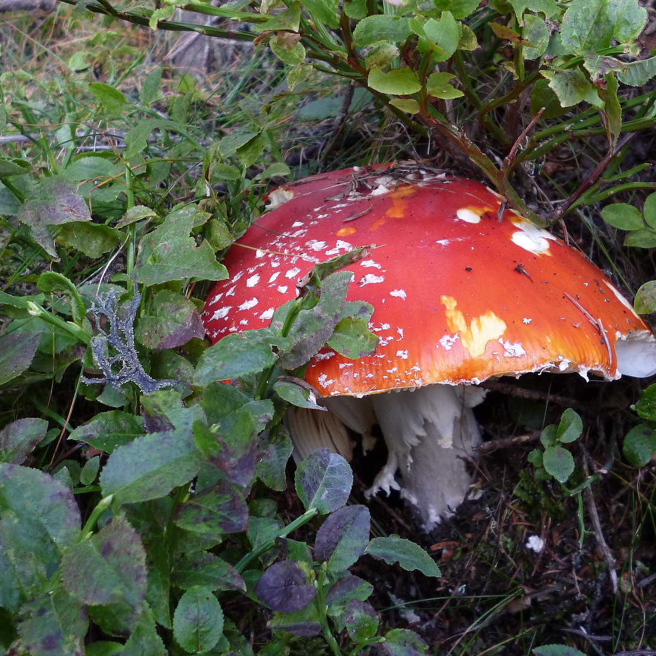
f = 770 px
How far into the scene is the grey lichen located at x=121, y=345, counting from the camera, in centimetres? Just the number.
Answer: 20.0
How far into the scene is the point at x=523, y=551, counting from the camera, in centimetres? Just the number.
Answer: 28.7
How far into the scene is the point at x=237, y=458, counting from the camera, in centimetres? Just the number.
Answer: 17.3
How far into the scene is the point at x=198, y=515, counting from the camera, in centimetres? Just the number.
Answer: 17.8
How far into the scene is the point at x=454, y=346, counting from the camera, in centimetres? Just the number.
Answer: 20.8
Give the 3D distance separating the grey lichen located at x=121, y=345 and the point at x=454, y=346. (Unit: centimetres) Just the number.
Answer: 8.7
